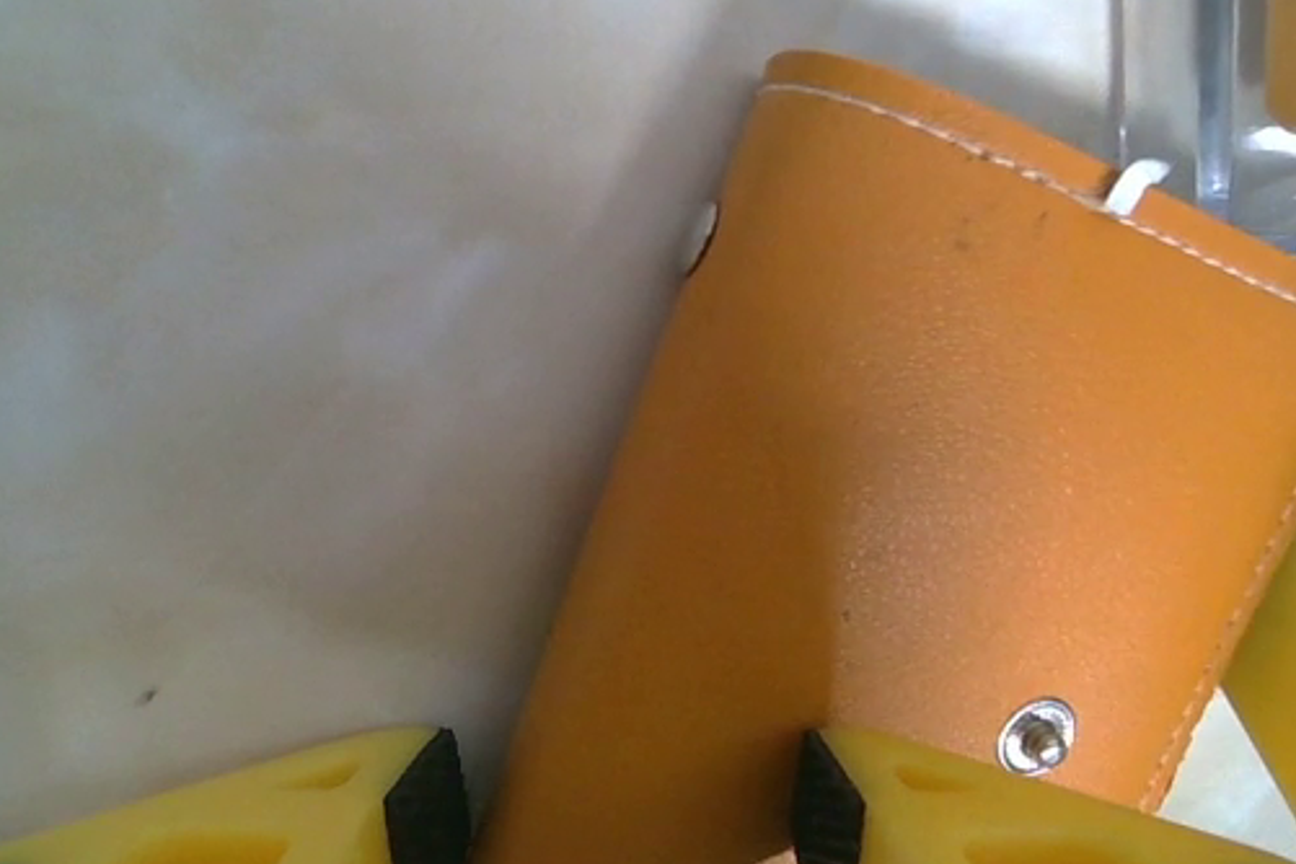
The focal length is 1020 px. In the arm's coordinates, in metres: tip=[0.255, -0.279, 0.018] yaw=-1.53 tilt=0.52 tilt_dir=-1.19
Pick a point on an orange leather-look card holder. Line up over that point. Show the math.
Orange leather-look card holder: at (948, 495)
Where the gripper would land: (625, 770)
Gap right in the image ≈ 0.026 m
Gap up in the image ≈ 0.027 m
Image right, in the arm's axes = (cos(yaw), sin(yaw)) = (cos(-1.53), sin(-1.53)) = (0.041, -0.999)
Image up, in the arm's axes = (-sin(yaw), cos(yaw)) = (0.999, 0.041)
Move = gap right · image right + gap up · image up = 0.026 · (0.041, -0.999) + 0.027 · (0.999, 0.041) = (0.028, -0.025) m
Goal = tip + move = (0.255, -0.279) + (0.028, -0.025) = (0.283, -0.304) m
Length of the move = √(0.028² + (-0.025)²) = 0.038 m
Lined up to begin with (within 0.02 m)? 0.038 ≥ 0.02, so no
